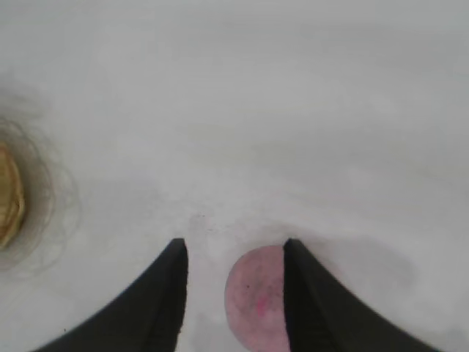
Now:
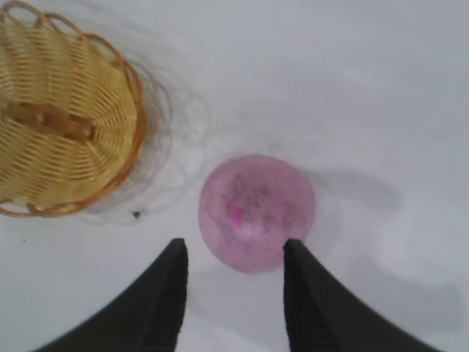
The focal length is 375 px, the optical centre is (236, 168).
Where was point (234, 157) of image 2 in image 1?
[255, 247]
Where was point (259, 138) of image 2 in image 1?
[276, 230]
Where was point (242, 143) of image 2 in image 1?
[261, 234]
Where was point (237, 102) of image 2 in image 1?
[256, 197]
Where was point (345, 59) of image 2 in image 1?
[347, 160]
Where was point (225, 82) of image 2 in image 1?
[244, 181]
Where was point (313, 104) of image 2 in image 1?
[322, 199]
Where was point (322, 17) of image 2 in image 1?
[325, 125]
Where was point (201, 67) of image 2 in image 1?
[223, 169]
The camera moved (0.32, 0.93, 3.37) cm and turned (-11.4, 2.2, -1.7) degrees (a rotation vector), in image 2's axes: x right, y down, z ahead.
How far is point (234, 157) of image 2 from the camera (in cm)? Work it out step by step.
Match in image 1: (255, 247)
Lens distortion: small
Corrected for the turn = (255, 247) rotated by (11.4, -2.2, 1.7) degrees = (239, 172)
Disparity in y = 172 - 157 = 15 px
Pixels from centre = 172 - 168 = 4 px
Depth = (focal length × move down - pixels from centre × move ahead) / disparity = (375 × 0.93 - 4 × 3.37) / 15 = (348.75 - 13.48) / 15 = 335.27 / 15 = 22.4 cm
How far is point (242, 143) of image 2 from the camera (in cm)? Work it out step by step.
Match in image 1: (261, 234)
Lens distortion: small
Corrected for the turn = (261, 234) rotated by (11.4, -2.2, 1.7) degrees = (245, 159)
Disparity in y = 159 - 143 = 16 px
Pixels from centre = 159 - 168 = -9 px
Depth = (focal length × move down - pixels from centre × move ahead) / disparity = (375 × 0.93 - (-9) × 3.37) / 16 = (348.75 - (-30.33)) / 16 = 379.08 / 16 = 23.7 cm
